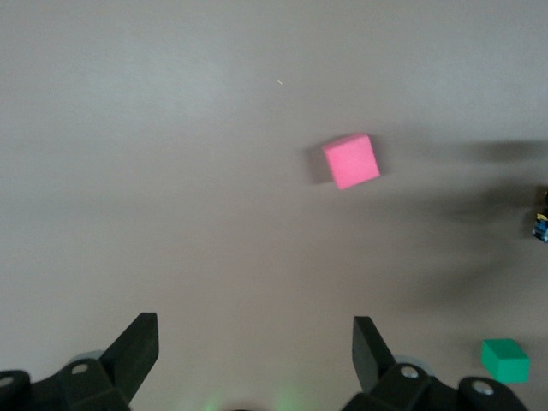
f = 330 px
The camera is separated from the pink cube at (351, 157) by 45.6 cm.
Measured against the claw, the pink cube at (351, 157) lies right.
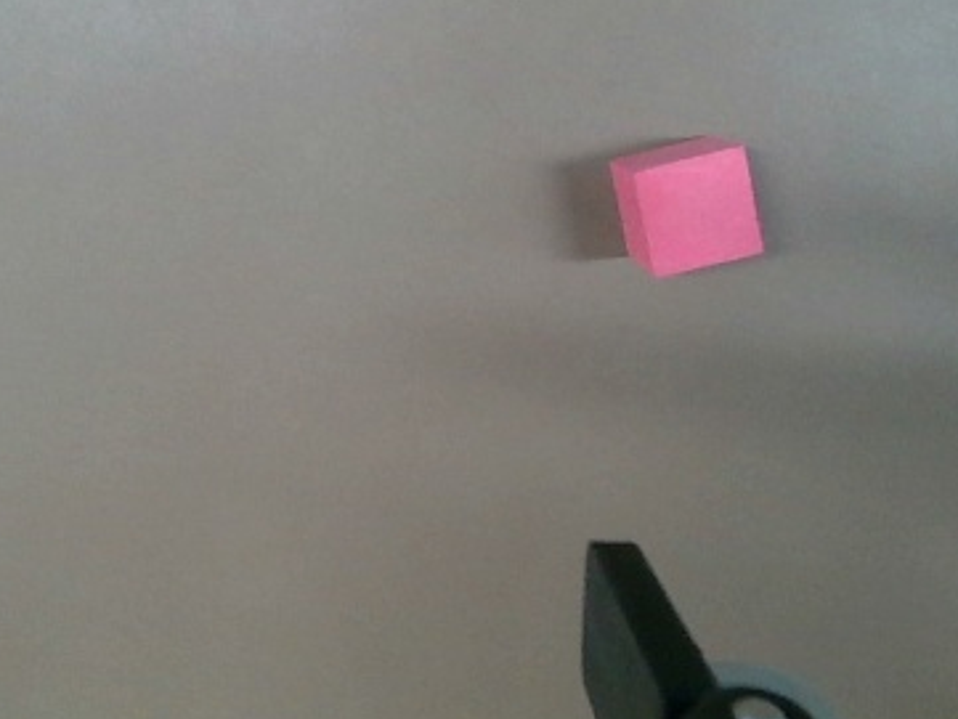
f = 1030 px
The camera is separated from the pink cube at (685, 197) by 54.0 cm.
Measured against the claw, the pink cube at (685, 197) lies right.
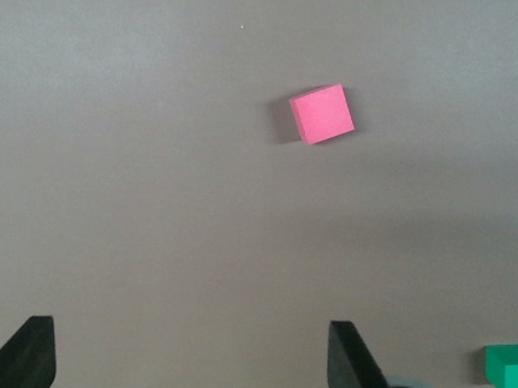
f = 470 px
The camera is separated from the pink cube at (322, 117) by 56.9 cm.
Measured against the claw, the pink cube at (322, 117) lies right.
